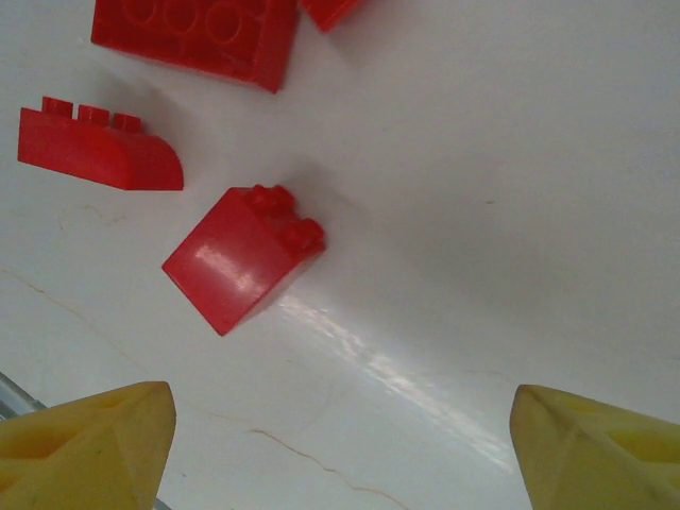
Is the gripper pointing at the sloped red brick seen at <242, 256> tightly enough, meaning within 2cm? True or false?
Answer:
False
After a 2.5cm push forward along its pointing axis, is the end effector still shy of the sloped red brick seen at <242, 256>? True or false?
Answer:
True
